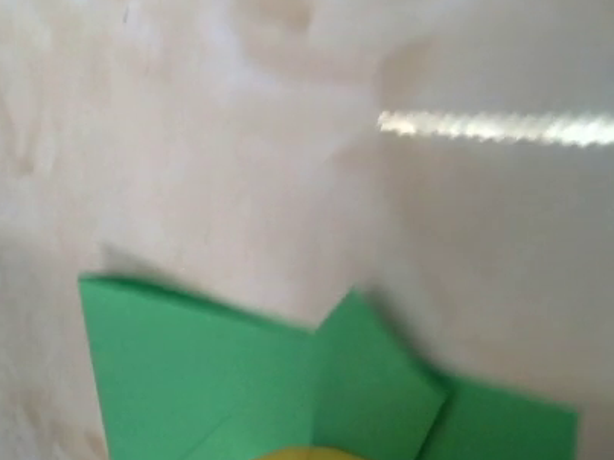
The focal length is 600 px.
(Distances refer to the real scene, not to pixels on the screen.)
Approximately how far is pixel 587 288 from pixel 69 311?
115mm

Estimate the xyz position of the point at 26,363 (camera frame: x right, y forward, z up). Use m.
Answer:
(-0.077, 0.162, -0.037)

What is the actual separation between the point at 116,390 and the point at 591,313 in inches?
3.92

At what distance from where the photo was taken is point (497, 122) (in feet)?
0.212

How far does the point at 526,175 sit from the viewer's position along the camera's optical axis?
0.064m

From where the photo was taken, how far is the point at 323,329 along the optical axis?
86mm

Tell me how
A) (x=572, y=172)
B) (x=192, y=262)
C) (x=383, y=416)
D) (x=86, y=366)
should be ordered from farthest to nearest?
(x=86, y=366), (x=192, y=262), (x=383, y=416), (x=572, y=172)

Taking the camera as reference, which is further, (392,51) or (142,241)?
(142,241)

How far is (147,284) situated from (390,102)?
0.064 metres

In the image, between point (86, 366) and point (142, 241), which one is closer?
point (142, 241)

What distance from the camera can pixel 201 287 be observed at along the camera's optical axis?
10.4cm

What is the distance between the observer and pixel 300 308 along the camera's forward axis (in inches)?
3.53

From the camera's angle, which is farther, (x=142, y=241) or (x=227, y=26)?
(x=142, y=241)

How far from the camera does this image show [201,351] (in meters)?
0.105

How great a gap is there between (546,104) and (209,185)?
5.4cm

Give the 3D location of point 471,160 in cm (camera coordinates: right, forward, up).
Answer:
(1.8, 6.7, 0.8)

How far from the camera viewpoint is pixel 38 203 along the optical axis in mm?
137

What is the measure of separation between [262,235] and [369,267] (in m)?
0.020

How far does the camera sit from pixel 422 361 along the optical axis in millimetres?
77

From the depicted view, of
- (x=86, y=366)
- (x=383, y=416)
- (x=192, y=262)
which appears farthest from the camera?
(x=86, y=366)

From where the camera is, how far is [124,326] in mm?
118

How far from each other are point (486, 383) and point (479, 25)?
0.135ft

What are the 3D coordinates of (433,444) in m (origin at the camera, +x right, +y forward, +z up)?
(0.016, 0.077, -0.028)
